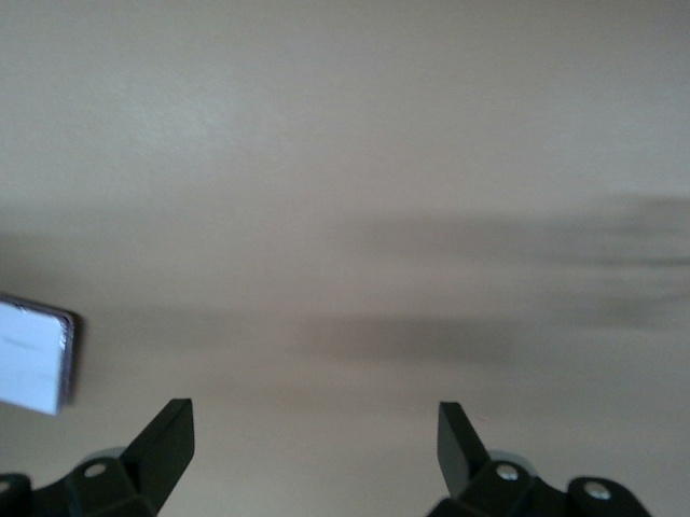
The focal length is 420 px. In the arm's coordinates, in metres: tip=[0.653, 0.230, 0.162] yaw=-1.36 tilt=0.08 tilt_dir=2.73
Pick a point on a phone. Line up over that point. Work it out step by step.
Phone: pixel (37, 331)
Where the gripper would land: (341, 297)
Error right in the picture ≈ -0.240 m
Error up in the picture ≈ -0.022 m
Picture right, in the arm's axes = (cos(yaw), sin(yaw)) = (cos(-1.36), sin(-1.36)) = (0.209, -0.978)
Picture up, in the arm's axes = (-sin(yaw), cos(yaw)) = (0.978, 0.209)
Move = error right * picture right + error up * picture up = -0.240 * (0.209, -0.978) + (-0.022) * (0.978, 0.209) = (-0.072, 0.230) m
Target = tip + move = (0.653, 0.230) + (-0.072, 0.230) = (0.581, 0.460) m
Distance to move = sqrt((-0.072)^2 + 0.230^2) = 0.241 m
Lined up before the move (within 0.02 m)? 0.241 >= 0.02, so no
